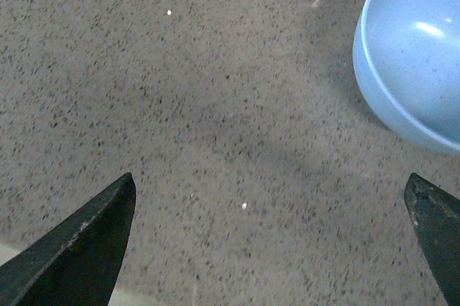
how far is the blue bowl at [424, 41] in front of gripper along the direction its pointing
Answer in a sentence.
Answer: The forward offset of the blue bowl at [424, 41] from the gripper's fingertips along the tool axis is 17.1 centimetres.
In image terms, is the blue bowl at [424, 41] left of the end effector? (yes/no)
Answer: No.
